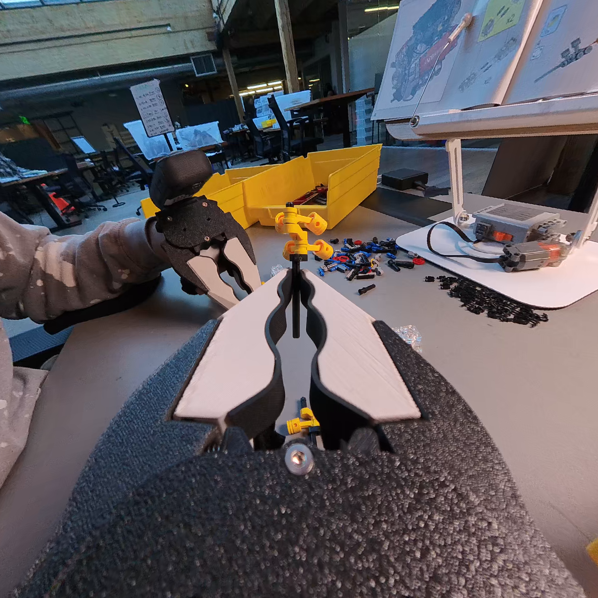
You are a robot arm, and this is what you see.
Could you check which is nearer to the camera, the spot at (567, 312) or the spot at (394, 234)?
The spot at (567, 312)
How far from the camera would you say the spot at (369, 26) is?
~14.9 feet
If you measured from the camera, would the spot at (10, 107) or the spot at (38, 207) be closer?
The spot at (38, 207)
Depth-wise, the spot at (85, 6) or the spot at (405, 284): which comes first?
The spot at (405, 284)
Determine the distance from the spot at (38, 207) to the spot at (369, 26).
~21.7 feet
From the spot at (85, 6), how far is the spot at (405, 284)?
~26.8 feet
